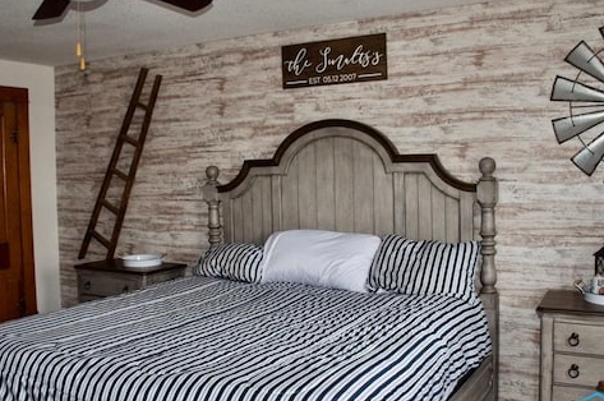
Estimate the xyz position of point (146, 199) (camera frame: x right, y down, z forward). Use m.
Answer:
(-1.23, -0.01, 4.98)

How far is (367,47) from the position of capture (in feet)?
13.0

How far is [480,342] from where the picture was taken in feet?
10.6

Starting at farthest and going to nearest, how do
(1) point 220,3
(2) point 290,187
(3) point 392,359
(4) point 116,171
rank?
(4) point 116,171
(2) point 290,187
(1) point 220,3
(3) point 392,359

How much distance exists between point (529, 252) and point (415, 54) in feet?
4.41

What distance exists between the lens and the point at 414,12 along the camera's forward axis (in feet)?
12.5

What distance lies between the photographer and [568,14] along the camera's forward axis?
3.40 meters

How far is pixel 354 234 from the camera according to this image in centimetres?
390

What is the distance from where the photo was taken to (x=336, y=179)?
159 inches

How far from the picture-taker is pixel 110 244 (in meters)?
4.99

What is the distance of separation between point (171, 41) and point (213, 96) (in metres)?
0.49

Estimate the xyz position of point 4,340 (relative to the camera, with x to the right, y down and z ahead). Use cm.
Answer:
(-124, 58, 265)

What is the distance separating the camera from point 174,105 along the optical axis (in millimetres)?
4793

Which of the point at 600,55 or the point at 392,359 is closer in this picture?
the point at 392,359

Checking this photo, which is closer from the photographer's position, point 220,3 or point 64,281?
point 220,3

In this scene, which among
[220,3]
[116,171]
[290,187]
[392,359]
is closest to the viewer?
[392,359]

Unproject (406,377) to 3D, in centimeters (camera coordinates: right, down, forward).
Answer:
(38, 65, 234)

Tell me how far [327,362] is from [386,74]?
7.14ft

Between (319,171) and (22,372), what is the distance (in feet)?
7.29

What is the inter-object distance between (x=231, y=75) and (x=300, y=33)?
0.62 m

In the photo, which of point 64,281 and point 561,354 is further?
point 64,281

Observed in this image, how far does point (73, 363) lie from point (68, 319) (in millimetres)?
681

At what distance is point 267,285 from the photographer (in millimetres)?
3749
